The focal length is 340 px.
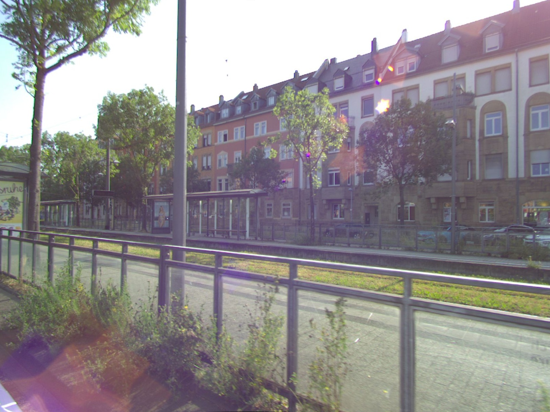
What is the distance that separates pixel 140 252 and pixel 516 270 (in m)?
13.1

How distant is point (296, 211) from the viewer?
135ft

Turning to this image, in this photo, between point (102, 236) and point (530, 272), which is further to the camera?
point (102, 236)

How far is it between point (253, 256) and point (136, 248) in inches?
250

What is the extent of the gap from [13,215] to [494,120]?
33.6 meters

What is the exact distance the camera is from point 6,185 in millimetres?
9580

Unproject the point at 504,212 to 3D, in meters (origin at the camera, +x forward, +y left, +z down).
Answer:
(28.92, -18.40, 0.51)

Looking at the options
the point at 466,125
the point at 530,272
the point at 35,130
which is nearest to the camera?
the point at 35,130

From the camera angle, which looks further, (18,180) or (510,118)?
(510,118)

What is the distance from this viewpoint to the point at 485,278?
9.11 metres

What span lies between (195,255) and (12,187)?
6.54m

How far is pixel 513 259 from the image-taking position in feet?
36.8

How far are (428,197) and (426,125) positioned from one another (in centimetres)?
1120

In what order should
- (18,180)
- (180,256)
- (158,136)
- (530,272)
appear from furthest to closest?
(158,136)
(180,256)
(18,180)
(530,272)

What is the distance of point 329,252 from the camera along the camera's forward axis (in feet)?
40.7

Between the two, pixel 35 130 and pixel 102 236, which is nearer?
pixel 35 130

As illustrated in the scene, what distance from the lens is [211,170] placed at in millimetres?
50782

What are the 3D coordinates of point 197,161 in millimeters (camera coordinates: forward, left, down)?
(52790, 12166, -6680)

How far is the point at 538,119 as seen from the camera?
107 ft

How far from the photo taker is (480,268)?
968 cm

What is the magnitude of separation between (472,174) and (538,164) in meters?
7.71

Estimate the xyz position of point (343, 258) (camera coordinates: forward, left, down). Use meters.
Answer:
(12.15, -2.37, 1.78)

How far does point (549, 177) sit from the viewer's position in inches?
1075
